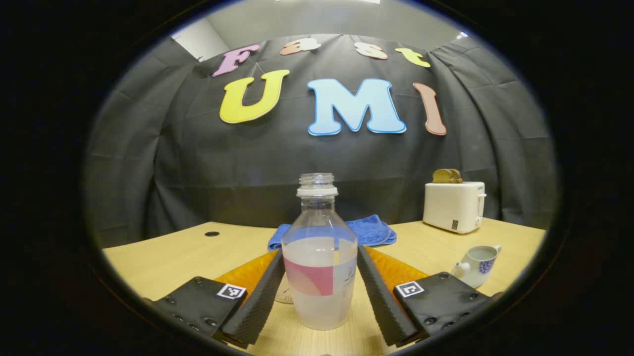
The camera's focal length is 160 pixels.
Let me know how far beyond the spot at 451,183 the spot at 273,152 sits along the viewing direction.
about 0.186 meters
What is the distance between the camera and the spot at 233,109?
about 0.578 meters
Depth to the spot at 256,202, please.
about 0.574 meters
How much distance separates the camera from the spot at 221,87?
about 0.593 meters
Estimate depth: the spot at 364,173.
about 0.546 meters
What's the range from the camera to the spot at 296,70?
about 0.577 meters
